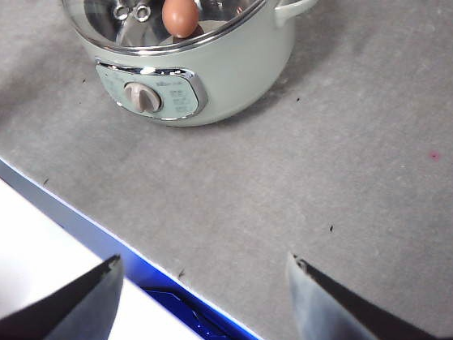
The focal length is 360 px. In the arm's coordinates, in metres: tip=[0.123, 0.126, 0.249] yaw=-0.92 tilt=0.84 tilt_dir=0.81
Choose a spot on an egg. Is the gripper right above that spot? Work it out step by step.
Egg: pixel (181, 15)
Where the gripper would land: (253, 331)
Gap right in the picture ~ -0.061 m
Gap up in the picture ~ 0.322 m
Picture right, in the arm's axes = (cos(yaw), sin(yaw)) = (cos(-0.92), sin(-0.92)) = (0.606, -0.796)
Picture up, in the arm's axes = (-sin(yaw), cos(yaw)) = (0.796, 0.606)
Move = gap right * picture right + gap up * picture up = -0.061 * (0.606, -0.796) + 0.322 * (0.796, 0.606) = (0.219, 0.244) m
New position = tip + move = (0.123, 0.126) + (0.219, 0.244) = (0.342, 0.370) m
Distance to move = sqrt(0.219**2 + 0.244**2) = 0.328 m
Lined up (within 0.02 m)? 0.328 >= 0.02, so no
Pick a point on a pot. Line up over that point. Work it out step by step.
Pot: pixel (197, 80)
Where the gripper would land: (253, 331)
Gap right in the picture ~ -0.038 m
Gap up in the picture ~ 0.216 m
Picture right, in the arm's axes = (cos(yaw), sin(yaw)) = (cos(-0.92), sin(-0.92)) = (0.606, -0.796)
Picture up, in the arm's axes = (-sin(yaw), cos(yaw)) = (0.796, 0.606)
Move = gap right * picture right + gap up * picture up = -0.038 * (0.606, -0.796) + 0.216 * (0.796, 0.606) = (0.149, 0.161) m
New position = tip + move = (0.123, 0.126) + (0.149, 0.161) = (0.272, 0.287) m
Distance to move = sqrt(0.149**2 + 0.161**2) = 0.219 m
Lined up already (within 0.02 m)? 0.219 >= 0.02, so no
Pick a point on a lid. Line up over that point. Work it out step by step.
Lid: pixel (121, 26)
Where the gripper would land: (253, 331)
Gap right in the picture ~ -0.143 m
Gap up in the picture ~ 0.347 m
Picture right, in the arm's axes = (cos(yaw), sin(yaw)) = (cos(-0.92), sin(-0.92)) = (0.606, -0.796)
Picture up, in the arm's axes = (-sin(yaw), cos(yaw)) = (0.796, 0.606)
Move = gap right * picture right + gap up * picture up = -0.143 * (0.606, -0.796) + 0.347 * (0.796, 0.606) = (0.190, 0.324) m
New position = tip + move = (0.123, 0.126) + (0.190, 0.324) = (0.313, 0.450) m
Distance to move = sqrt(0.190**2 + 0.324**2) = 0.376 m
Lined up already (within 0.02 m)? 0.376 >= 0.02, so no
